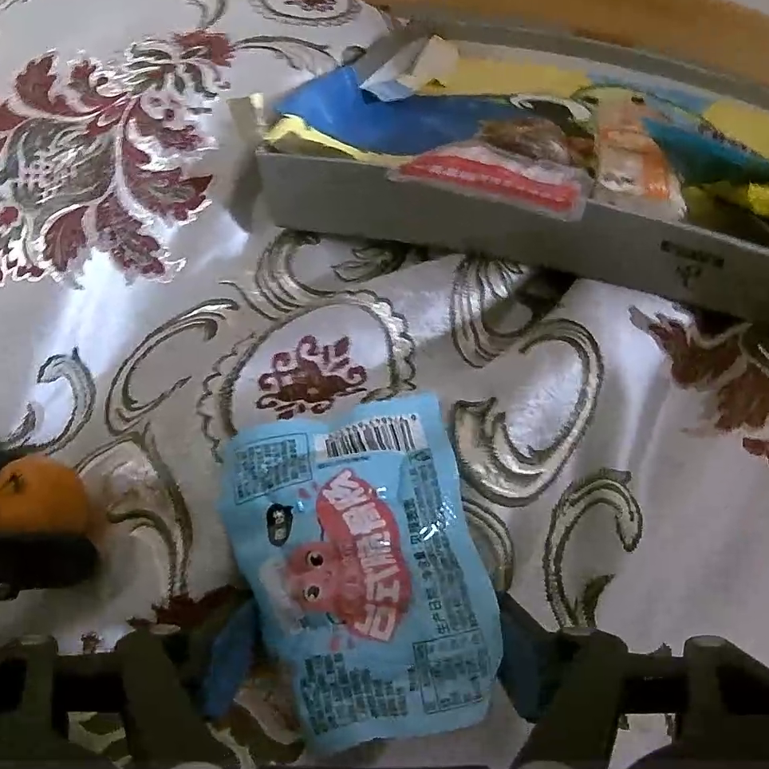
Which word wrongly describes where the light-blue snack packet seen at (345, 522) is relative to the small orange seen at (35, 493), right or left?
left
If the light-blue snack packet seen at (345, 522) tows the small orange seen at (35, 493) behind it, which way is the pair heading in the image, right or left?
right
